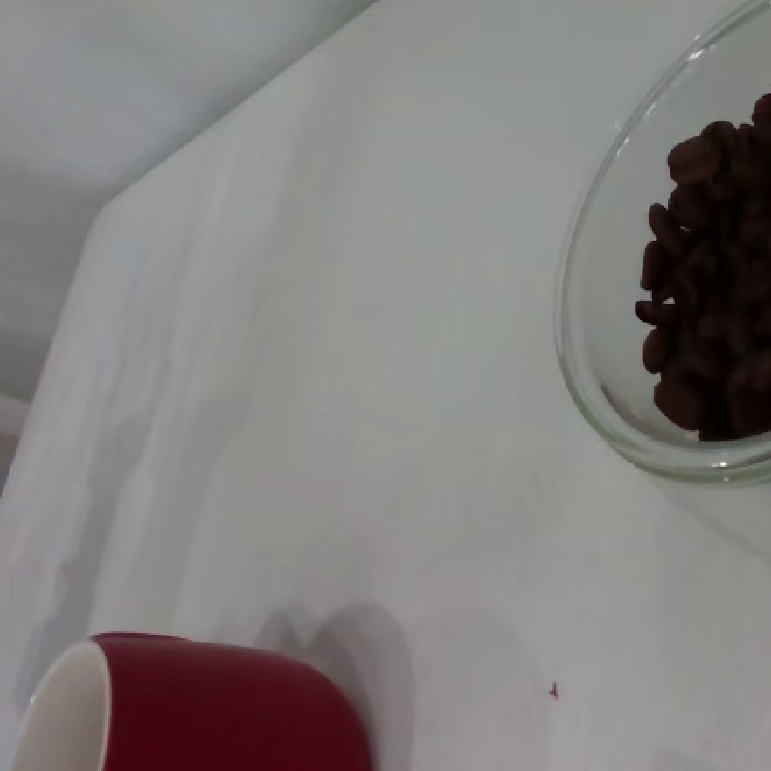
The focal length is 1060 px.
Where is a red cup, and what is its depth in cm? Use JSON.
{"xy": [130, 701], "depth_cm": 27.9}
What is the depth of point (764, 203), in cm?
18.1
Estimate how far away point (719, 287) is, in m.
0.185
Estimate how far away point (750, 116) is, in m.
0.188
